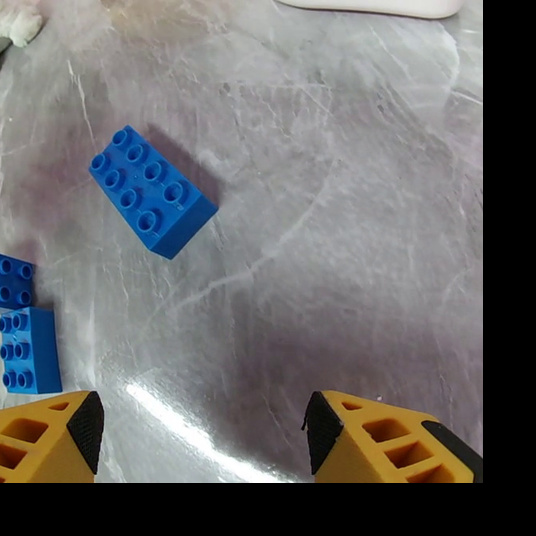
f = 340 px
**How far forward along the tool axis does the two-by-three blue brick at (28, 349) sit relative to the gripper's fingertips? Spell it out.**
fifty-three millimetres

